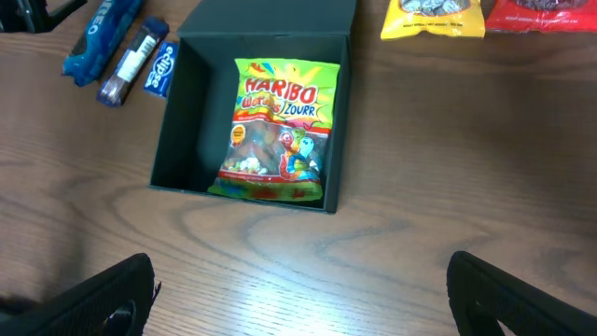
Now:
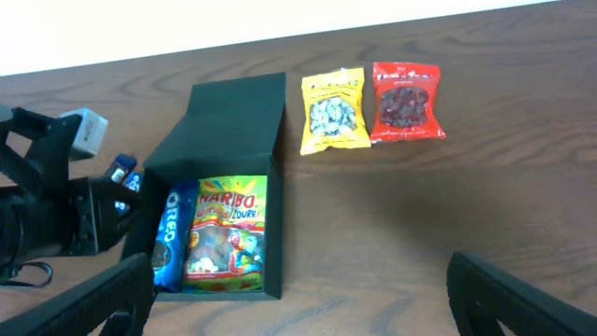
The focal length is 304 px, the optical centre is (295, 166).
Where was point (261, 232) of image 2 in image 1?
[320, 135]
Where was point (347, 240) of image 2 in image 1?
[425, 157]
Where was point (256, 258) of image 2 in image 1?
[312, 164]
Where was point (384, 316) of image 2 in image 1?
[456, 251]
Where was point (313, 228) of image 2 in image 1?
[384, 137]
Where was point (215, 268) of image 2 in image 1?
[263, 170]
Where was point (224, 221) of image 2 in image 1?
[274, 116]
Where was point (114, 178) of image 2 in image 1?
[143, 47]
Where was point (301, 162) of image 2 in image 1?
[378, 50]
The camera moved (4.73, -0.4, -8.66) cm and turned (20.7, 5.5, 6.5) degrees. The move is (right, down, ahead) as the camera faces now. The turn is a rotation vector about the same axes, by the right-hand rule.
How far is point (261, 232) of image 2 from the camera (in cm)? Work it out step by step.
Match in image 1: (320, 135)
Lens distortion: small
Without the rotation = (320, 135) rotated by (-20.7, -5.5, -6.5) degrees = (293, 245)
Shift in x = 293 - 261 = 32 px
Pixels from centre = 293 - 295 = -2 px
Depth = (focal length × move right - pixels from centre × move ahead) / shift = (304 × 4.73 - (-2) × (-8.66)) / 32 = (1437.92 - 17.32) / 32 = 1420.6 / 32 = 44.4 cm
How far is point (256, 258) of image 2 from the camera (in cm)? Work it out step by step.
Match in image 1: (312, 164)
Lens distortion: small
Without the rotation = (312, 164) rotated by (-20.7, -5.5, -6.5) degrees = (289, 278)
Shift in x = 289 - 256 = 33 px
Pixels from centre = 289 - 295 = -6 px
Depth = (focal length × move right - pixels from centre × move ahead) / shift = (304 × 4.73 - (-6) × (-8.66)) / 33 = (1437.92 - 51.96) / 33 = 1385.96 / 33 = 42.0 cm
